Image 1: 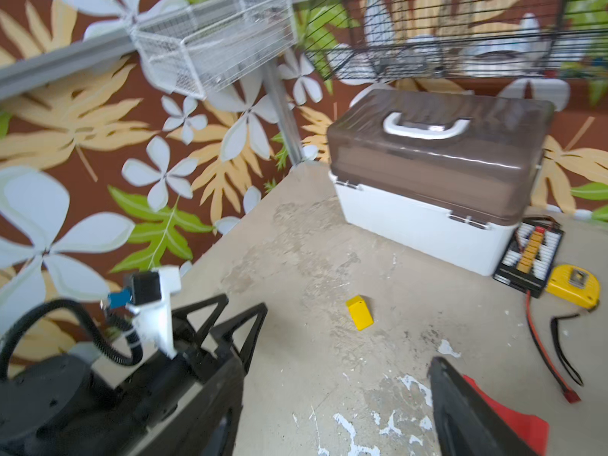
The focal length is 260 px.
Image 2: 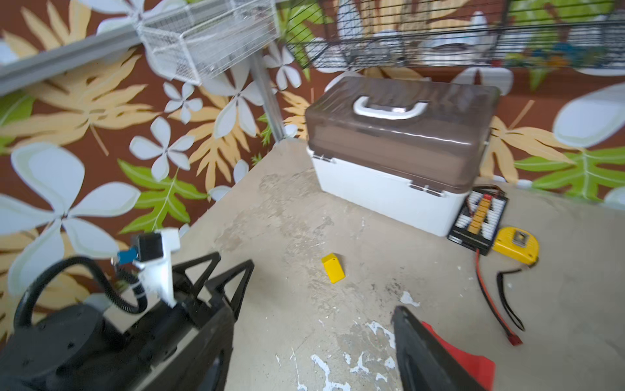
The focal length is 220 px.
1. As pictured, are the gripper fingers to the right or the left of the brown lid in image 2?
left
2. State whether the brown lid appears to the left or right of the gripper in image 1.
right
